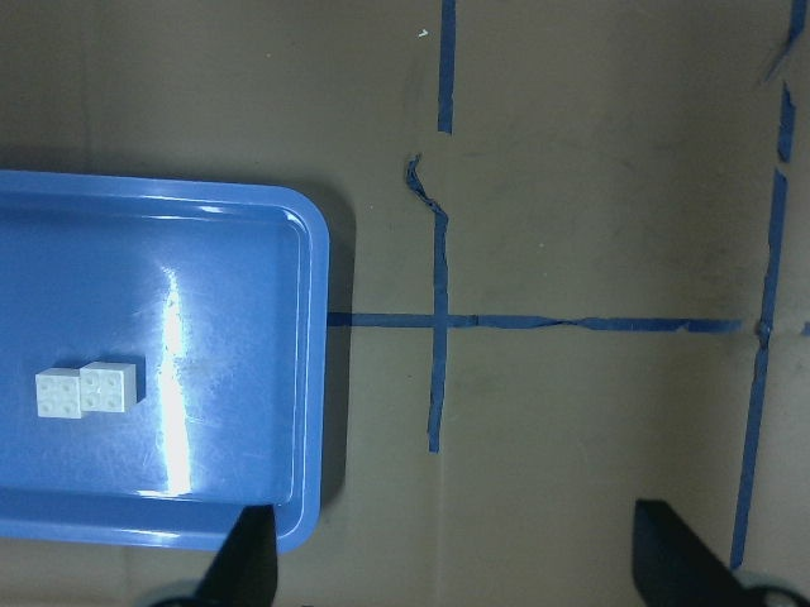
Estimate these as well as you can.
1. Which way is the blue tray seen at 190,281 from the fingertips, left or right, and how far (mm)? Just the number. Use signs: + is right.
-171
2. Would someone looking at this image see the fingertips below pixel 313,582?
no
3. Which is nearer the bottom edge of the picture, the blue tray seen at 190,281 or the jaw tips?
the jaw tips
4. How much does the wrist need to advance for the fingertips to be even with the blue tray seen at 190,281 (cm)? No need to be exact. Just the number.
27
